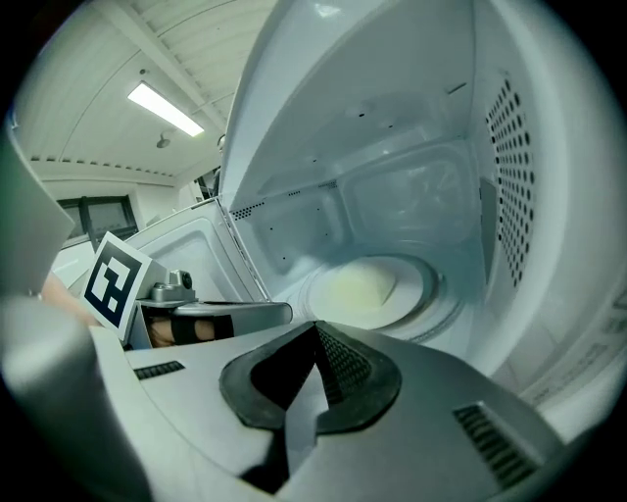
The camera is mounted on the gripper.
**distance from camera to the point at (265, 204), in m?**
0.248 m

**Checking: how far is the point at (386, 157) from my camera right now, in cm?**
22.2 cm

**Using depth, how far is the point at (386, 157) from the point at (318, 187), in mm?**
153 mm

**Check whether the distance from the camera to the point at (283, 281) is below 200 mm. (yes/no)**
no

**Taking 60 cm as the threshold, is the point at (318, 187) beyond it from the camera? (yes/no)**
no

